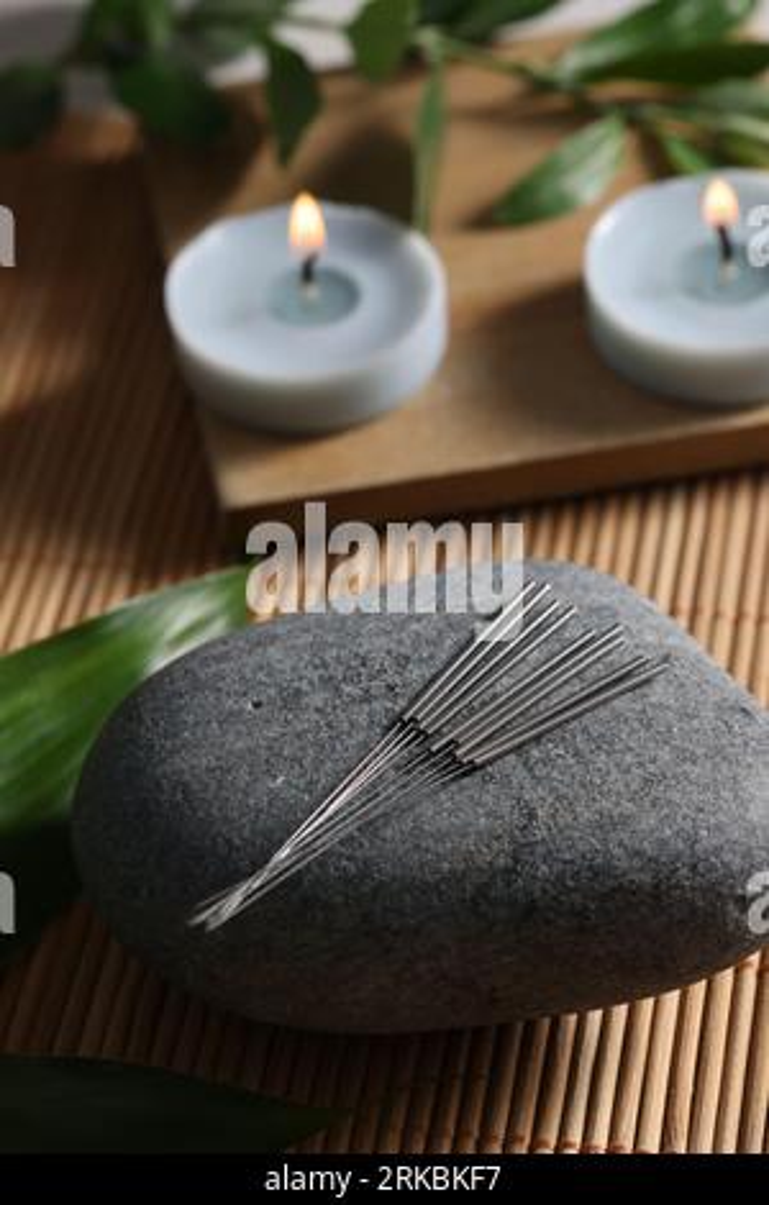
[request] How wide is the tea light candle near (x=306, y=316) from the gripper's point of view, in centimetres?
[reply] 3.7 cm
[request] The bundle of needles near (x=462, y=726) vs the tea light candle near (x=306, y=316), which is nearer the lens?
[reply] The bundle of needles
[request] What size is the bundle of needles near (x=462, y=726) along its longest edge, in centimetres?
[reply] 5.9 cm
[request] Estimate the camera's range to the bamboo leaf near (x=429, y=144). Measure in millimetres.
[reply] 496 mm
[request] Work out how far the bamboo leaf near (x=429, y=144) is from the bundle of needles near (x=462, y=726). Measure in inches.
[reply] 5.0 in
